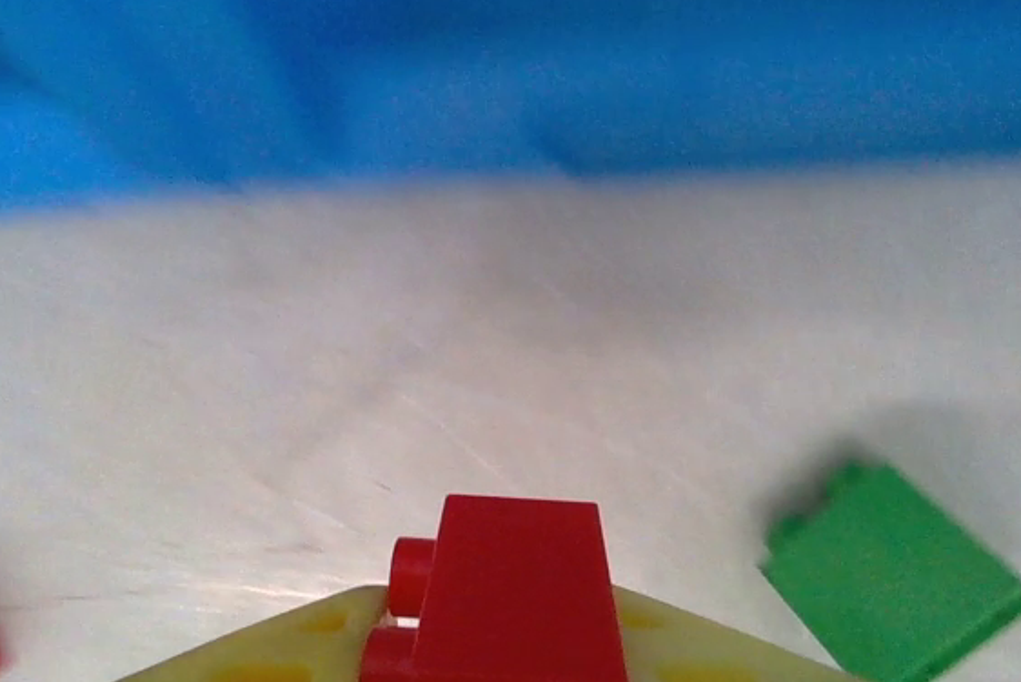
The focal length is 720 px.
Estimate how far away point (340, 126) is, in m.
0.09
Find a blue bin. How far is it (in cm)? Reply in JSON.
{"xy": [257, 46], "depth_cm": 7.0}
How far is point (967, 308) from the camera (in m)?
0.13
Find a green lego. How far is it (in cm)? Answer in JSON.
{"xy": [896, 588], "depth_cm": 12.3}
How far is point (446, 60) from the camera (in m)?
0.09
